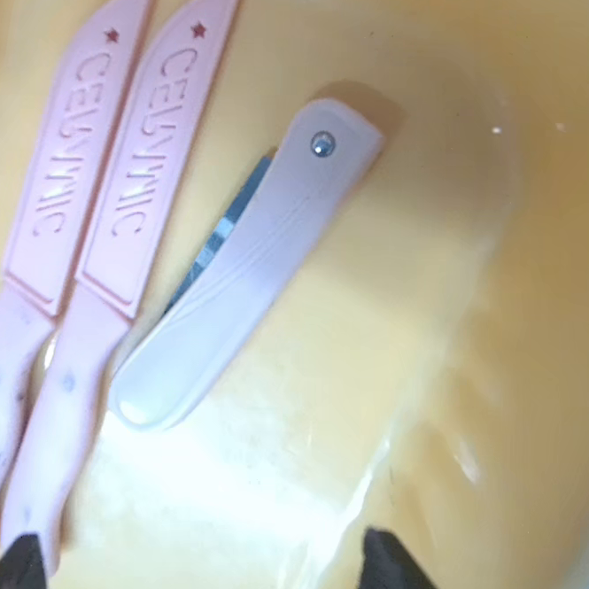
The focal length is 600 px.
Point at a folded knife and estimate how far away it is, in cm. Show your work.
Location: (253, 260)
Opposite edges: (131, 427), (354, 110)
Size in the image = √((354 - 131)² + (427 - 110)²) = 388 px
Actual size ≈ 9.8 cm
Depth = focal length · actual size / size in the image = 600 · 9.8 / 388 = 15.2 cm
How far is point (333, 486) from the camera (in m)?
0.168
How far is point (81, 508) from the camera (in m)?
0.181
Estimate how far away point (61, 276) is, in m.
0.164
